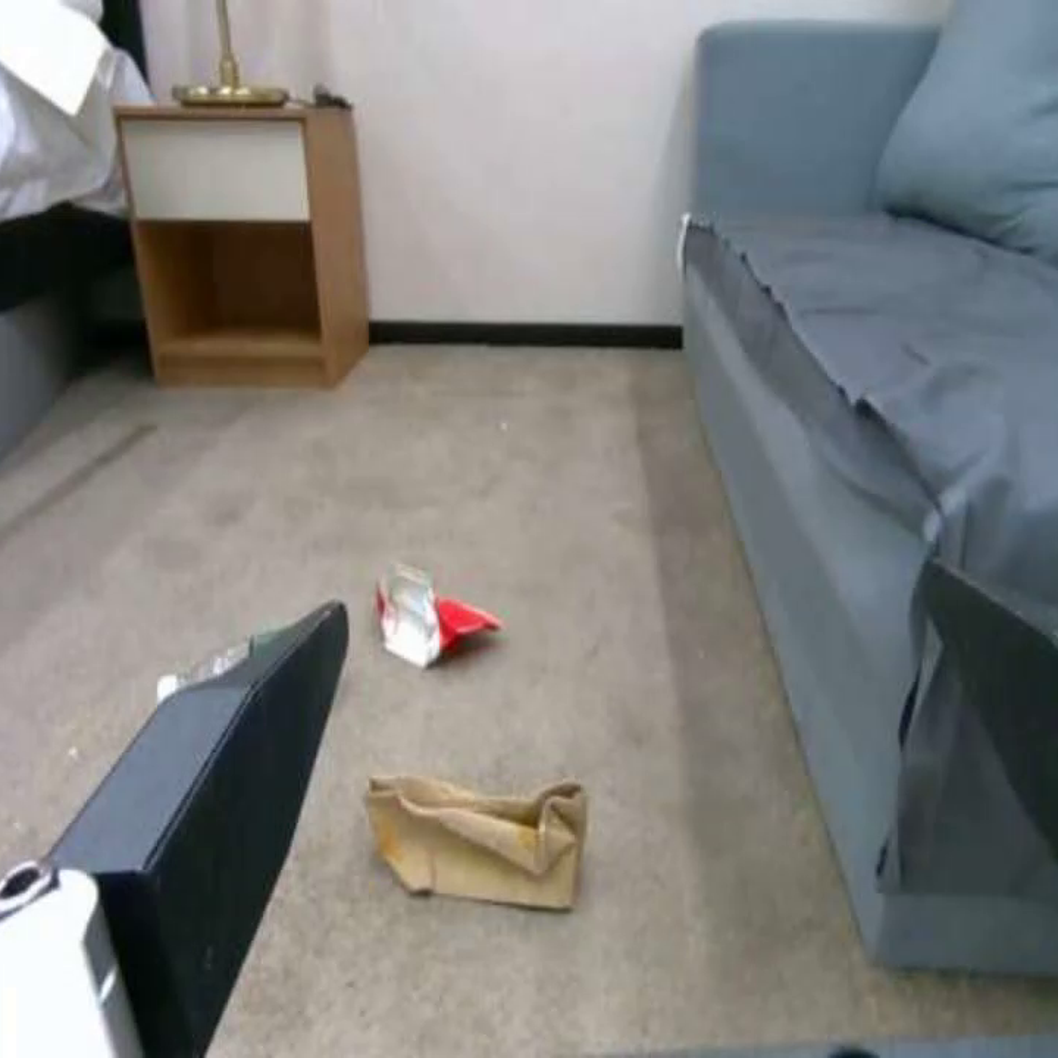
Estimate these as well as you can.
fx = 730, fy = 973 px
For the brown paper bag at (479, 838) versus the red-and-white packet at (426, 616), closer to the camera is the brown paper bag.
In real life, the brown paper bag at (479, 838) is about 17.3 centimeters long.
In the real scene, the red-and-white packet at (426, 616) and the brown paper bag at (479, 838) are separated by 29.2 centimeters, point to point.
